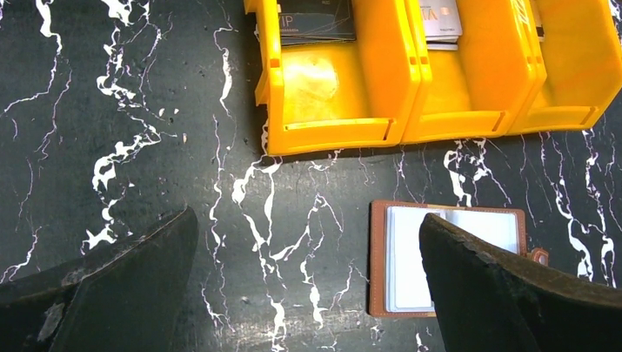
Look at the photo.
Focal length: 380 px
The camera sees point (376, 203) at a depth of 35.1 centimeters.
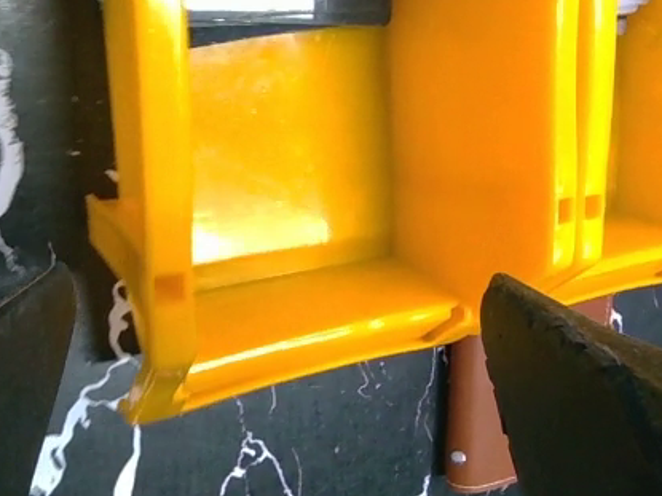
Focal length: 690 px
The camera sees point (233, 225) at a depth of 22.9 centimeters.
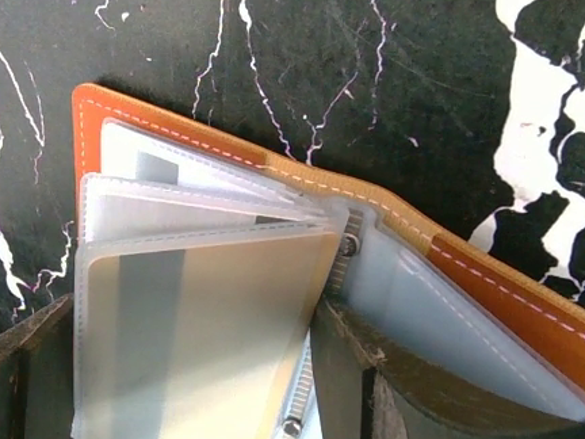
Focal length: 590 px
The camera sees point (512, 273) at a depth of 12.2 centimeters.
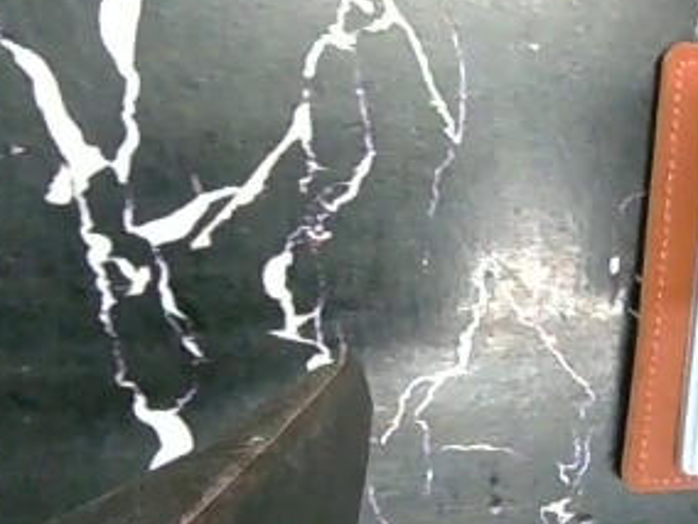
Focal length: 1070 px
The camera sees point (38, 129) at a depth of 22.2 centimeters.
